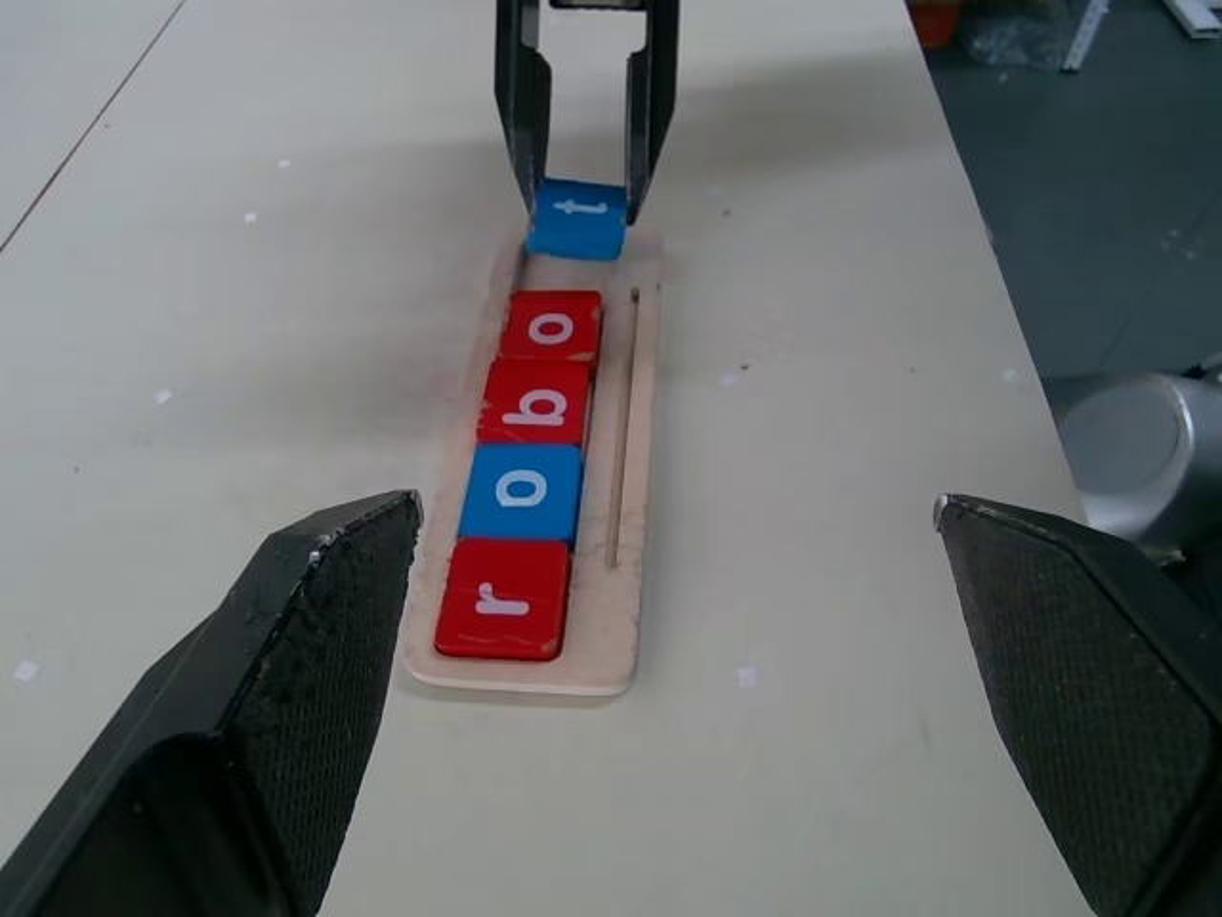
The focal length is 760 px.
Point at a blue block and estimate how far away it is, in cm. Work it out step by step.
Location: (524, 488)
Opposite edges: (469, 488), (580, 495)
Size in the image = sqrt((580 - 469)^2 + (495 - 488)^2) = 111 px
True size: about 3.1 cm
Depth = focal length * true size / size in the image = 760 * 3.1 / 111 = 21.2 cm
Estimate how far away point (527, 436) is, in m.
0.217
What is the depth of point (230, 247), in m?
0.277
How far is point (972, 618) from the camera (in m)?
0.093
